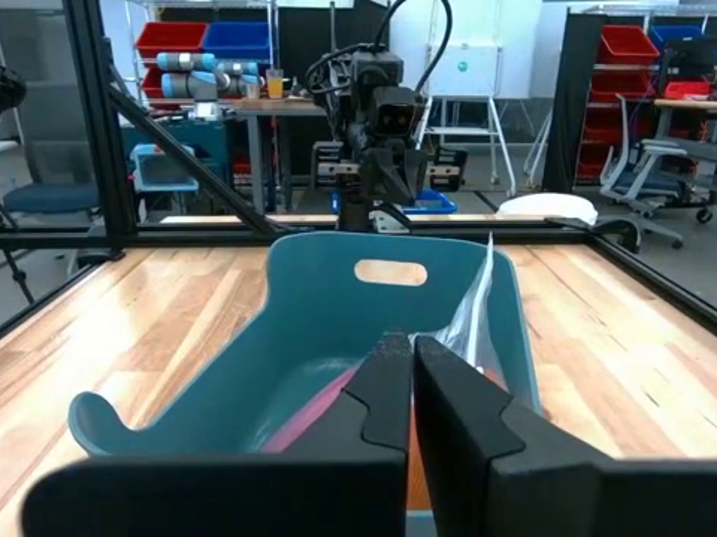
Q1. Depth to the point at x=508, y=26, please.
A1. Somewhere near 4.21 m.

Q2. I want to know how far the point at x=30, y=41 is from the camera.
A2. 3.51 m.

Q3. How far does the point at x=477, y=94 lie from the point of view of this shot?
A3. I'd say 4.38 m.

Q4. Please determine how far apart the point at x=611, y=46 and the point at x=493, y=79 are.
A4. I'd say 0.96 m.

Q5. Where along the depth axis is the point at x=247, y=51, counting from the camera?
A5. I'd say 3.58 m.

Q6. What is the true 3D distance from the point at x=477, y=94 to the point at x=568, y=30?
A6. approx 0.88 m

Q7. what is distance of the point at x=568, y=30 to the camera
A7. 3.83 m or so.

